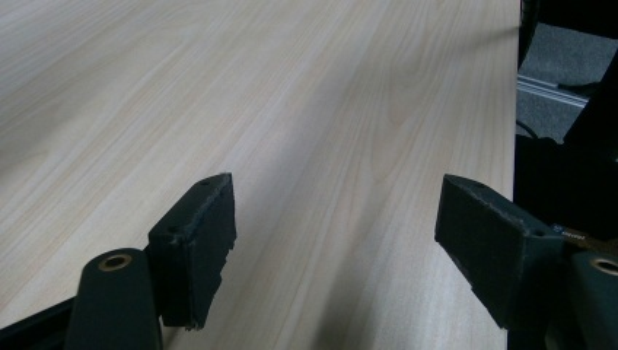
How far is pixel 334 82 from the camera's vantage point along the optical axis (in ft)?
0.68

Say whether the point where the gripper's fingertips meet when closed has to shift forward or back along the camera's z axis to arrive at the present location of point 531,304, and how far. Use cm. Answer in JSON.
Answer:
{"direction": "back", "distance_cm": 4.4}

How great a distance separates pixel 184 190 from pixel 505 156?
0.571 feet

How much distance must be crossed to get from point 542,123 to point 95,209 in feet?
4.09

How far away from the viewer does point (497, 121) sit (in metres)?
0.19

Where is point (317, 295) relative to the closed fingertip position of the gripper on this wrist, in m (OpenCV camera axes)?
(-0.007, 0.043, 0.018)

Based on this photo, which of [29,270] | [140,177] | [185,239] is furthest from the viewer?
[140,177]

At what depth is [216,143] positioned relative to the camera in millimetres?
173

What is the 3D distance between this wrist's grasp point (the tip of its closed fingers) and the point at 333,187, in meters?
0.05

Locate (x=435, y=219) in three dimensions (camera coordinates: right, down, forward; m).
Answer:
(0.062, 0.022, 0.152)

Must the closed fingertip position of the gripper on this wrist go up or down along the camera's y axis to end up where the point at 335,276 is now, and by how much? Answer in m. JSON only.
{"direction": "down", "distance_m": 0.037}

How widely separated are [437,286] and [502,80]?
6.21 inches

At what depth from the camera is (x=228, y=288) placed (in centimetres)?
13.0

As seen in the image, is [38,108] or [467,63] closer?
[38,108]

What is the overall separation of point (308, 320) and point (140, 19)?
9.64 inches

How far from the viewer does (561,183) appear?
0.934 feet

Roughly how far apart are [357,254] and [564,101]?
131.6 centimetres

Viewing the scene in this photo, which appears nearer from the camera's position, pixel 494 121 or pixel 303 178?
pixel 303 178

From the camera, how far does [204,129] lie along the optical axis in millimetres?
179

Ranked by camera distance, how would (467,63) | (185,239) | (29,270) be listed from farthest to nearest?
1. (467,63)
2. (29,270)
3. (185,239)

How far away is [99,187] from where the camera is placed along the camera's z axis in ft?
0.51

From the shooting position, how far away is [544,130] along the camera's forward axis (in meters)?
1.00

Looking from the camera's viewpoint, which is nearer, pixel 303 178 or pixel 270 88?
pixel 303 178

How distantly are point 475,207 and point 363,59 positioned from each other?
0.17 meters

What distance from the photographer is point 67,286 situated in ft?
0.42

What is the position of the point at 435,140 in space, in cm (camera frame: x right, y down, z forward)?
(7.3, -1.9, 18.1)

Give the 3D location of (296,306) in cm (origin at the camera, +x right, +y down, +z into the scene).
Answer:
(-0.4, 5.4, 12.7)
